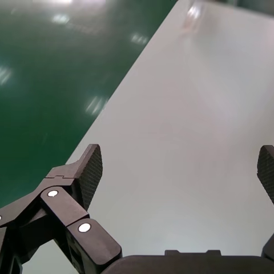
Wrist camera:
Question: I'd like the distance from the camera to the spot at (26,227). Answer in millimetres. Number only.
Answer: 102

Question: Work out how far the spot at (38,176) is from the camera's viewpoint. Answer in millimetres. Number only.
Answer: 490

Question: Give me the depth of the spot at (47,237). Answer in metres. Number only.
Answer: 0.110

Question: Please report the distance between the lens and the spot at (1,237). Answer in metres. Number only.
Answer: 0.089

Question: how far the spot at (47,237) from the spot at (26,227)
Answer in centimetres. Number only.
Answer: 1.2

